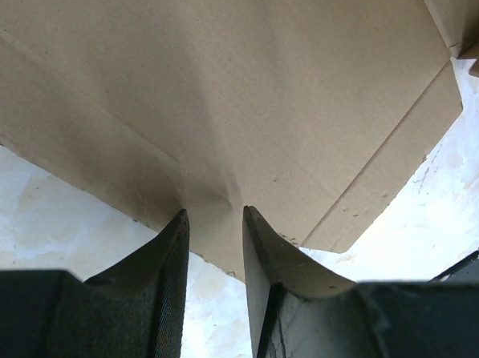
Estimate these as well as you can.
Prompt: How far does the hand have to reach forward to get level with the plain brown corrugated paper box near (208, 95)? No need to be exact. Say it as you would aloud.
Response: One inch

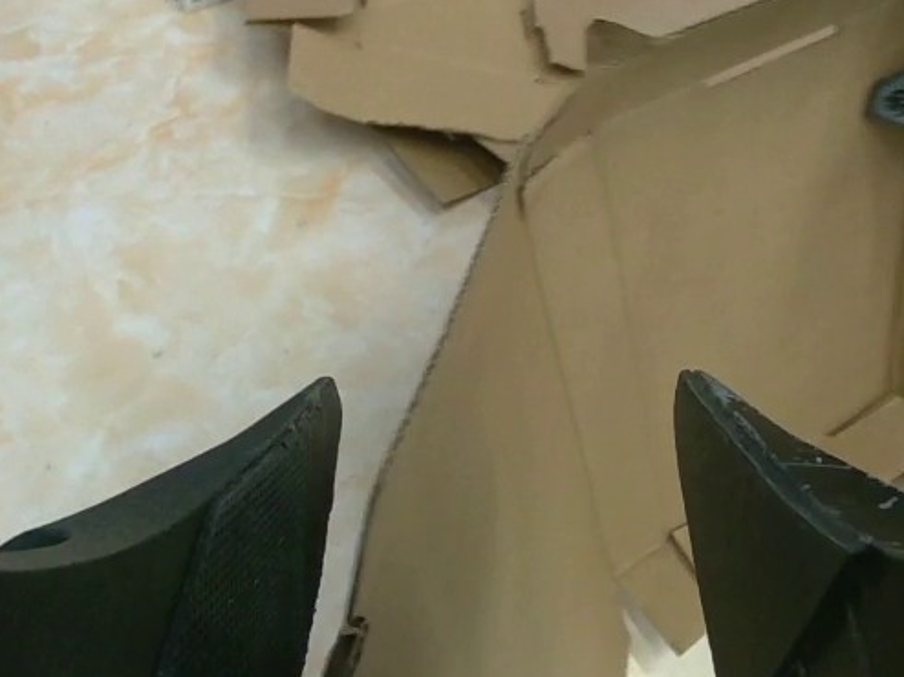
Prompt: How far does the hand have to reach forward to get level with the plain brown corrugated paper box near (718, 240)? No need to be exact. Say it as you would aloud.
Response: Four inches

